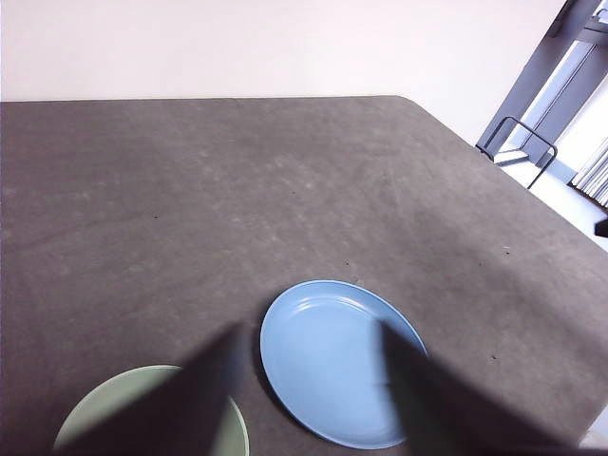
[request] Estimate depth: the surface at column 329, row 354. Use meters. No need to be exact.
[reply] about 0.48 m
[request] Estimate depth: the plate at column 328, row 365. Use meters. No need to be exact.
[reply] about 0.47 m
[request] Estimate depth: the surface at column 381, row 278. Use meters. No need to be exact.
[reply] about 0.62 m
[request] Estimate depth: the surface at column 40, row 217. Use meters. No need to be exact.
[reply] about 0.50 m
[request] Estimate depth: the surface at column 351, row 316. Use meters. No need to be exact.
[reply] about 0.54 m
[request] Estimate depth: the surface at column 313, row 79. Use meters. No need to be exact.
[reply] about 0.96 m
